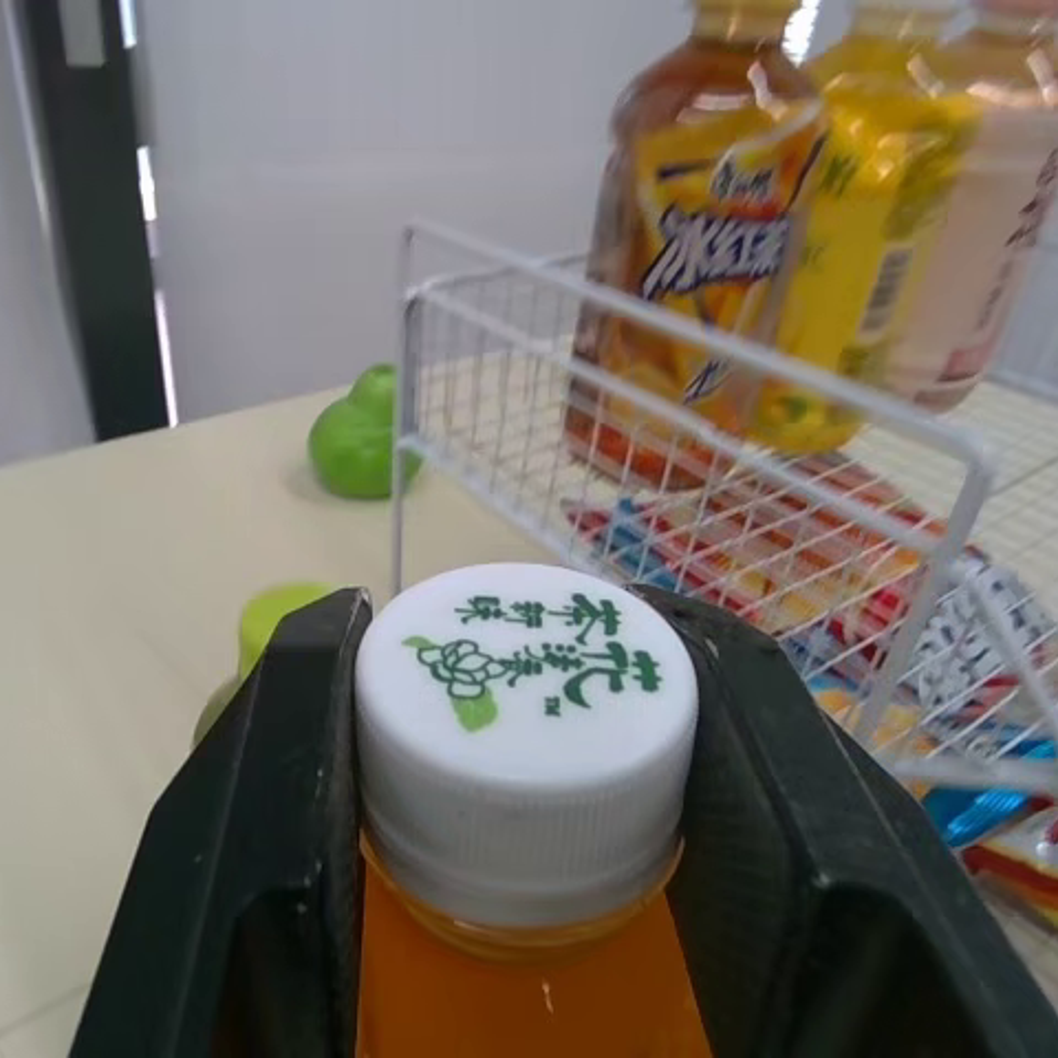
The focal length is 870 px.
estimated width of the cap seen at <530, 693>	28 mm.
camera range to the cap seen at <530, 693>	74 mm.
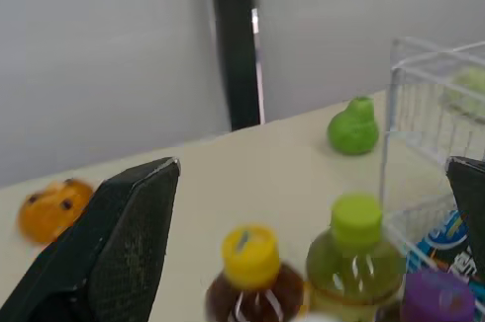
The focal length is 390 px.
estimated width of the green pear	70 mm.
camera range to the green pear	559 mm.
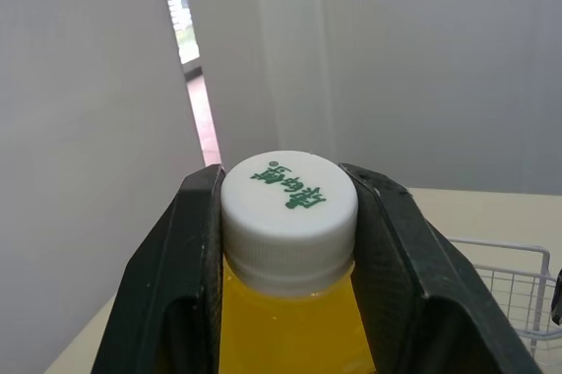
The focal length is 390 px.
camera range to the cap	81 mm.
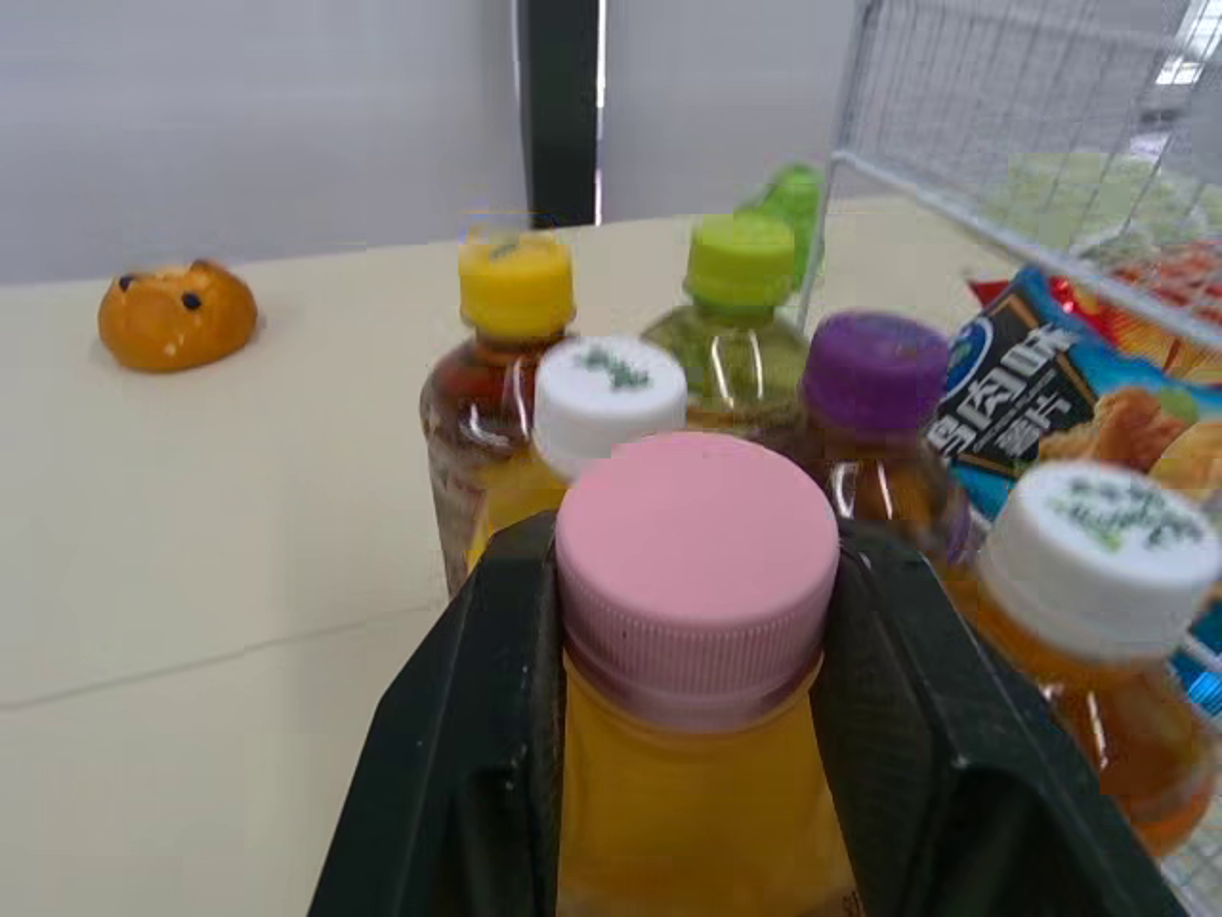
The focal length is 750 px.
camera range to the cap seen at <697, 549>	81 mm.
